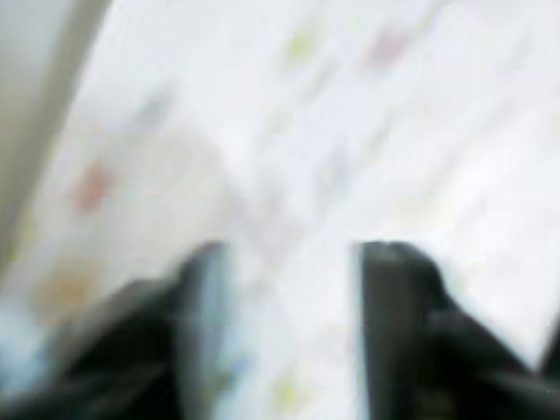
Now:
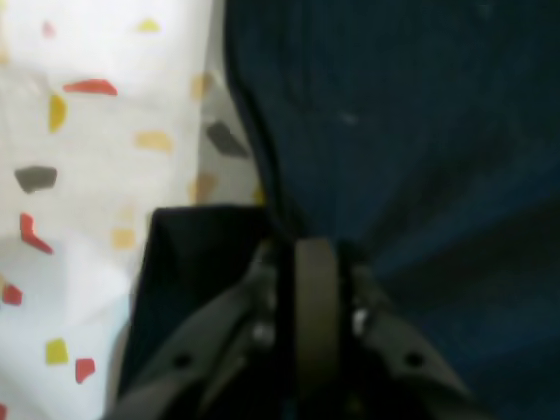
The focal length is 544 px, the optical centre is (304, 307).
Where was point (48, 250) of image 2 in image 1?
hidden
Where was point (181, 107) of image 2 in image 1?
[558, 300]
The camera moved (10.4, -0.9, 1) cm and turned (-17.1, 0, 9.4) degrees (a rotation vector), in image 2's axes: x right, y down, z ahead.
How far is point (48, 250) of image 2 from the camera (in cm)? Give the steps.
Match in image 1: hidden, so can't triangulate
Depth by eye: about 14.9 cm
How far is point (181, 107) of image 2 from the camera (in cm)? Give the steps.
Match in image 1: (558, 300)
Lens distortion: small
Without the rotation = (558, 300) rotated by (17.1, 0, -9.4) degrees = (555, 87)
Parallax in x = 555 - 181 = 374 px
Pixels from centre = 555 - 304 = 251 px
Depth = (focal length * move right - pixels from centre * move ahead) / parallax = (544 * 10.4 - 251 * 1) / 374 = (5657.6 - 251) / 374 = 5406.6 / 374 = 14.5 cm
